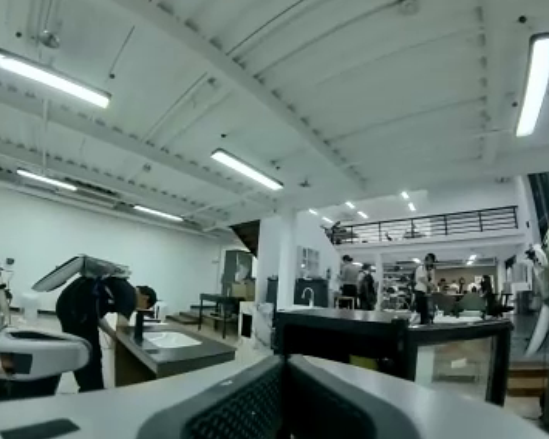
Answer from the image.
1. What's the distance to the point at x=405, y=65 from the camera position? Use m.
1.66 metres.
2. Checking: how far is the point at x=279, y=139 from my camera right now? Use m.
2.98 metres.
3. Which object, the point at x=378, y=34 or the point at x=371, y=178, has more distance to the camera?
The point at x=371, y=178.
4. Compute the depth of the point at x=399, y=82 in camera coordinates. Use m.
1.85 metres.
